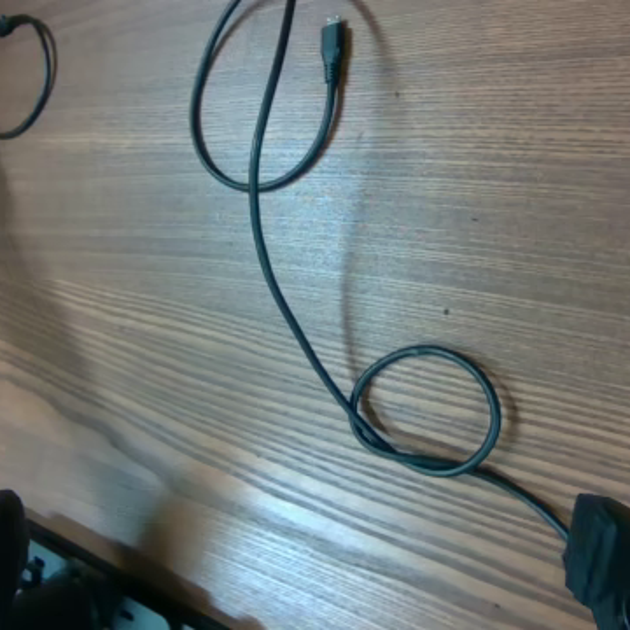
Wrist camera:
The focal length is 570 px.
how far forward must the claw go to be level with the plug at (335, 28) 34 cm
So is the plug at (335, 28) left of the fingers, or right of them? Right
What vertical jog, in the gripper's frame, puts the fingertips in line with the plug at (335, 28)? 9 cm up
